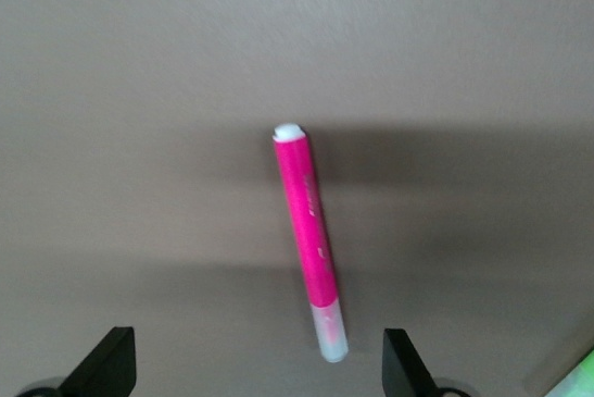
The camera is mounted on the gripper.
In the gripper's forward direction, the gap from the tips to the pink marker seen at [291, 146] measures 4.5 cm.
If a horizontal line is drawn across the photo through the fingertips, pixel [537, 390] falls below it.
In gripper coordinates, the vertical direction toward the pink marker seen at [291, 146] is up.
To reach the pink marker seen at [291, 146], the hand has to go right.
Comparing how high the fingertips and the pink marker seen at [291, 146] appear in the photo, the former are lower.
